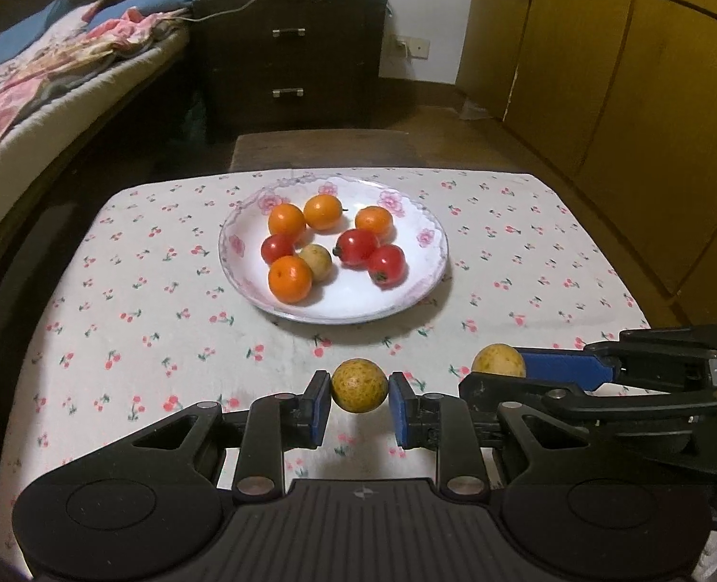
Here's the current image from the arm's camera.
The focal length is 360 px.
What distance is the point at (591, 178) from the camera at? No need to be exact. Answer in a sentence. The point at (591, 178) sits 74 cm from the camera.
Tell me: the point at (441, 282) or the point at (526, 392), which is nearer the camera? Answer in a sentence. The point at (441, 282) and the point at (526, 392) differ in depth, and the closer of them is the point at (526, 392).
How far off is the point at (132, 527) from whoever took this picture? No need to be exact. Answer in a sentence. The range from the camera to the point at (132, 527) is 4 cm.
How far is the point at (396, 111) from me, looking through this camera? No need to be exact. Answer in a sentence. The point at (396, 111) appears at a camera distance of 131 cm.
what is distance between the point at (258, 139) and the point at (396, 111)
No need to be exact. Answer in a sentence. The segment joining the point at (258, 139) and the point at (396, 111) has a length of 99 cm.
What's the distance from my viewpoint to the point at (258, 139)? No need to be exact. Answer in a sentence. The distance between the lens and the point at (258, 139) is 50 cm.
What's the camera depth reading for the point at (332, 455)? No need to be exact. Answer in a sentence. In this image, the depth of the point at (332, 455) is roughly 20 cm.
